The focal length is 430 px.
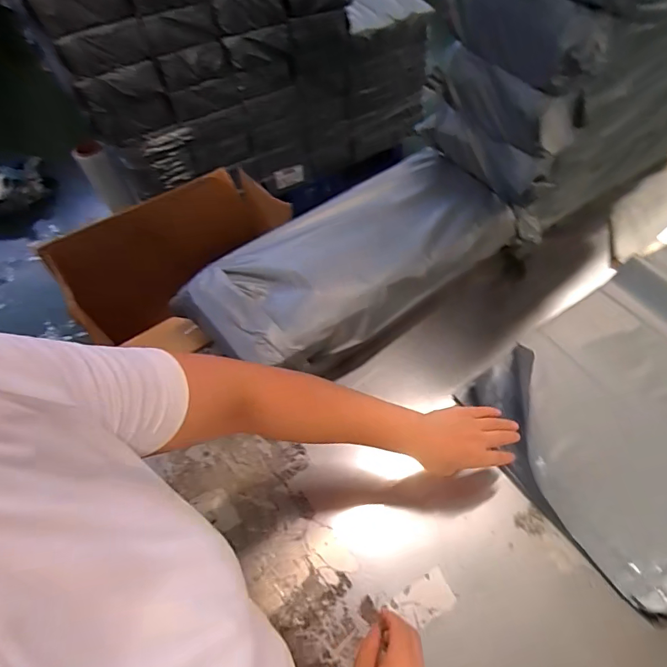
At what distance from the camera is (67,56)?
1174 mm

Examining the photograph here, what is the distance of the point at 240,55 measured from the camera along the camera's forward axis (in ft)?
4.520

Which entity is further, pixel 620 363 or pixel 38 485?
pixel 620 363

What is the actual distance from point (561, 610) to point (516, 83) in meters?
0.730

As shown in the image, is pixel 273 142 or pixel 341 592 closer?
pixel 341 592

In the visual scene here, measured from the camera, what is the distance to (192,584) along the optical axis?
0.280 meters

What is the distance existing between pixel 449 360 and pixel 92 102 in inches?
48.12

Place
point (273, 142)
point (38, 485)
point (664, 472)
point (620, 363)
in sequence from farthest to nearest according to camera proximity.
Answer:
1. point (273, 142)
2. point (620, 363)
3. point (664, 472)
4. point (38, 485)

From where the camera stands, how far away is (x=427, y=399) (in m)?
0.670

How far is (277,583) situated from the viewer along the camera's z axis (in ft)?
1.814

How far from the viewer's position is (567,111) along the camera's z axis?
1.949ft

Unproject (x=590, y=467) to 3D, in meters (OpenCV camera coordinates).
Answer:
(0.374, 0.194, 0.569)

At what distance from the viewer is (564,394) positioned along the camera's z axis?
63.5 centimetres

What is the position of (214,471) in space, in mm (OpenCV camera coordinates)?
(-166, 201, 643)

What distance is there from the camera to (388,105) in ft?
5.910

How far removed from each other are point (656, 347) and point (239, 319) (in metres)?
0.678

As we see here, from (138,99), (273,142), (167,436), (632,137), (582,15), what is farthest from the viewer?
(273,142)

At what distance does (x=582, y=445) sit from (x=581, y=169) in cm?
53.7

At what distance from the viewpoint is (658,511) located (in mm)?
526

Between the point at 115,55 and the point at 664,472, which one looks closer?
the point at 664,472

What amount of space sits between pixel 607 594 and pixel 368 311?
0.490m

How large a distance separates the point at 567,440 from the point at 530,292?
1.368ft

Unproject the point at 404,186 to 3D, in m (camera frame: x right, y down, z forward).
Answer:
(0.136, -0.269, 0.779)
